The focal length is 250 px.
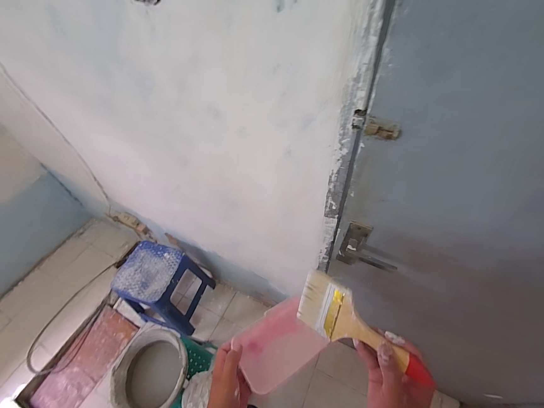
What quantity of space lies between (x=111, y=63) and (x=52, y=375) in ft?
5.543

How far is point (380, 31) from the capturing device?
1.053 ft

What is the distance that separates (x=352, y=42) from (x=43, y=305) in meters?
2.224

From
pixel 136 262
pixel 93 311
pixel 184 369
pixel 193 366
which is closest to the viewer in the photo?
pixel 184 369

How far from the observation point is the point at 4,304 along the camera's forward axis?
159.9cm

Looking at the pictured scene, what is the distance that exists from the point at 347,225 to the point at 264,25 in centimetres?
45.2

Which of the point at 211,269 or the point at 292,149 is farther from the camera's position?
the point at 211,269

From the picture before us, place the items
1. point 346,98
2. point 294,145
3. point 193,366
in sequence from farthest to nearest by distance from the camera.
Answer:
point 193,366, point 294,145, point 346,98

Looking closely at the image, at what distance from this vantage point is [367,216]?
59.6 centimetres

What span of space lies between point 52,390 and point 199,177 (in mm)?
1504

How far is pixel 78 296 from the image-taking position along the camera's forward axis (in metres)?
1.652

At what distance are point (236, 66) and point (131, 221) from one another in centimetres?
136.5

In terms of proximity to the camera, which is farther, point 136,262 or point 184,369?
point 136,262

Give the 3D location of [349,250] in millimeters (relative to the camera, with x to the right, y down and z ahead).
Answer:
(196, 117, 634)

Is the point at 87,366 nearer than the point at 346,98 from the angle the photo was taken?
No

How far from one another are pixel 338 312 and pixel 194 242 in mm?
1129

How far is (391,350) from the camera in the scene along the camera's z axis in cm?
33.8

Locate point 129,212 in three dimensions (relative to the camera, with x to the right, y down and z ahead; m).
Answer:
(-0.849, 0.053, 1.489)

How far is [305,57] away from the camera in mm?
384

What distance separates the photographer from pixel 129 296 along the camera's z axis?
1.178 meters

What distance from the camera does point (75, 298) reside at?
5.392ft

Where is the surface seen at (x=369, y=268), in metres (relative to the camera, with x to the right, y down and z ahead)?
(0.294, 0.195, 0.758)

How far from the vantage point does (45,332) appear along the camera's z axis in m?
1.489
